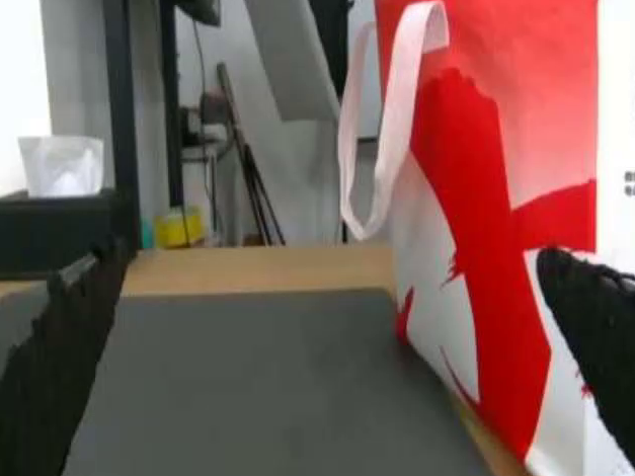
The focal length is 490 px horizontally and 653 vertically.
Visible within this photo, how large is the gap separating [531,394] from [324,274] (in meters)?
0.45

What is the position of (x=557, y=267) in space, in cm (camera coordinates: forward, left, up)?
(11.3, -5.4, -0.5)

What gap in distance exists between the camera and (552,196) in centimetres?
28.6

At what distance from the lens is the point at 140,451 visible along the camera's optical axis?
1.187 ft

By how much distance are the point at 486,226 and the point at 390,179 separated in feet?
0.21

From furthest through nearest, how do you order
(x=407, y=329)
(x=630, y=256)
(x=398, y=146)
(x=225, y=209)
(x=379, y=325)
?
(x=225, y=209) > (x=379, y=325) > (x=407, y=329) > (x=398, y=146) > (x=630, y=256)

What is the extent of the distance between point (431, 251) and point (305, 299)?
30.6cm

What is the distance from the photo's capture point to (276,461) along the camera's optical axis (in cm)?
35.6

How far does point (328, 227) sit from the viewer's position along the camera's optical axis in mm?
3265

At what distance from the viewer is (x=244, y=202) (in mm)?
3106

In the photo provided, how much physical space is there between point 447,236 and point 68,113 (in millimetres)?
829

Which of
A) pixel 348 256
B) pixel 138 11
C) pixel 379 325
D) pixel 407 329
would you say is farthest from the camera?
pixel 138 11

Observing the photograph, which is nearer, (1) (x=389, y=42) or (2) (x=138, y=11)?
(1) (x=389, y=42)

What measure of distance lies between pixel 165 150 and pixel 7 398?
1489mm

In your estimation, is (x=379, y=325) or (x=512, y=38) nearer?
(x=512, y=38)

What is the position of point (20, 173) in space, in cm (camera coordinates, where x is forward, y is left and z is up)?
(86.2, 53.7, 8.7)

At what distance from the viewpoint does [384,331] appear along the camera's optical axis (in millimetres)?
556

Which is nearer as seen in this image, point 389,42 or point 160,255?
point 389,42

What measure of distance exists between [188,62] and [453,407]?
9.404 ft

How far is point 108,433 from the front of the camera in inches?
14.91

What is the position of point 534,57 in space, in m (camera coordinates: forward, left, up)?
(0.287, -0.122, 0.076)

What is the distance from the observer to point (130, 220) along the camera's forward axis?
0.82 metres

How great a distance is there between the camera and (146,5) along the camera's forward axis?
50.36 inches
